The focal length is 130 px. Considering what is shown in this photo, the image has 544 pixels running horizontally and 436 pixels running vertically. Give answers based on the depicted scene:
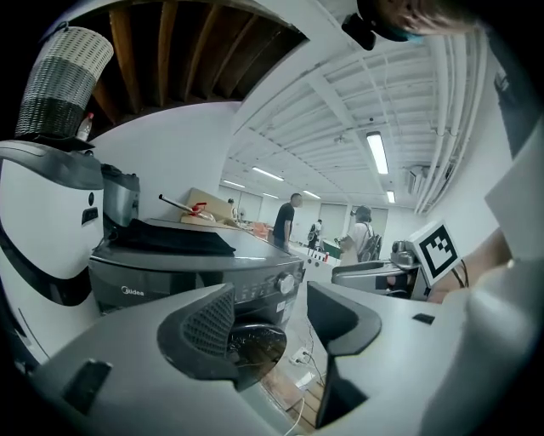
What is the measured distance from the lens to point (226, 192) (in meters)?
5.579

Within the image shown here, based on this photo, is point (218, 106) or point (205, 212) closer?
point (205, 212)

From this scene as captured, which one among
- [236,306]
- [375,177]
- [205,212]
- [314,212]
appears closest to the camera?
[236,306]

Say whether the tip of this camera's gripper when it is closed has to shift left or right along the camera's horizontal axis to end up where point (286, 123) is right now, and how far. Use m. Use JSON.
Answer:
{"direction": "right", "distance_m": 0.253}

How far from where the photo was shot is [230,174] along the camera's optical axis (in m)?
5.101

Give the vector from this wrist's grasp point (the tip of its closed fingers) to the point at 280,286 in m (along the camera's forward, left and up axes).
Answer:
(0.251, -0.016, -0.149)

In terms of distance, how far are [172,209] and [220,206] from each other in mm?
584

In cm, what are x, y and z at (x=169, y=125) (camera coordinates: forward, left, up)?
(104.2, 117.7, 108.0)

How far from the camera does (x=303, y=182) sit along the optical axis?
4.824 m

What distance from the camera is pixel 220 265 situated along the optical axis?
0.278 metres

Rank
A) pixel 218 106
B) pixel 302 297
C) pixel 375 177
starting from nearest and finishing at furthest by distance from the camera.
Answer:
pixel 218 106 → pixel 302 297 → pixel 375 177

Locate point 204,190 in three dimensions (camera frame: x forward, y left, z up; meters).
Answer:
(1.553, 0.888, 0.384)

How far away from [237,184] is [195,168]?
4092mm

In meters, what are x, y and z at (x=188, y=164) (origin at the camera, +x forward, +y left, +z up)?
(1.327, 1.014, 0.663)

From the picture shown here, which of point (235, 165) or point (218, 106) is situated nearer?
point (218, 106)

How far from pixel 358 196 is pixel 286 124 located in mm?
4011

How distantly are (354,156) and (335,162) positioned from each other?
55.6 cm

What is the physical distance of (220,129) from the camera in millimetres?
1490

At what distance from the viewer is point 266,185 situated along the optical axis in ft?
18.342

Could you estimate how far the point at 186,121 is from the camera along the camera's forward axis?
1154 mm

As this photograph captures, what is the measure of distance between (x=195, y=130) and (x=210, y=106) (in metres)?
0.415

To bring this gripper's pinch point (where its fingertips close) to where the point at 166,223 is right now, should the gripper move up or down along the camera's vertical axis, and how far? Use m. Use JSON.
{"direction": "up", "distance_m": 0.034}

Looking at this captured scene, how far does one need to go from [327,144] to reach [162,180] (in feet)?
9.292

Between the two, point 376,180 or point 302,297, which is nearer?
point 302,297

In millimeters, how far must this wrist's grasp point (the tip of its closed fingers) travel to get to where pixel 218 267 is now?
206

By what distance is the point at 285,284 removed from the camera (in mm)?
370

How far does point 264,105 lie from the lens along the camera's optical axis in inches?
54.00
